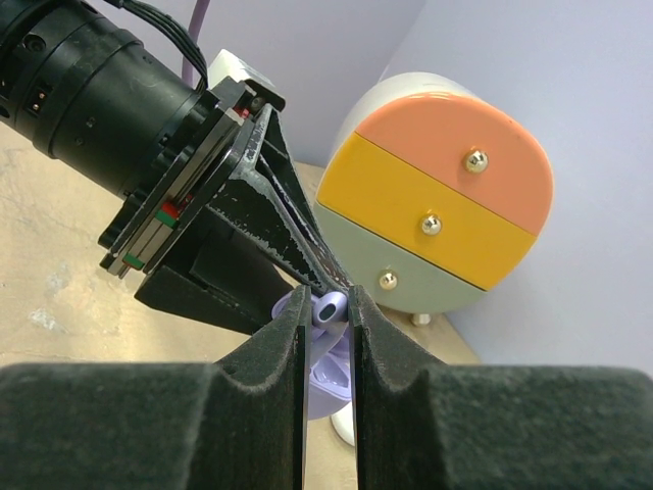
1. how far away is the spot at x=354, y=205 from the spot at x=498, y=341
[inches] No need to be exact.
11 inches
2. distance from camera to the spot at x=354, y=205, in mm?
405 millimeters
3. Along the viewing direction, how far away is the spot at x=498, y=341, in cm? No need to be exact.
54 centimeters
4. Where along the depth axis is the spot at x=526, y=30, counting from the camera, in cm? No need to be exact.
53 centimeters
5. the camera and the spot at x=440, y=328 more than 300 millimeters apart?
yes
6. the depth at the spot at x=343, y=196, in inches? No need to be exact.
16 inches
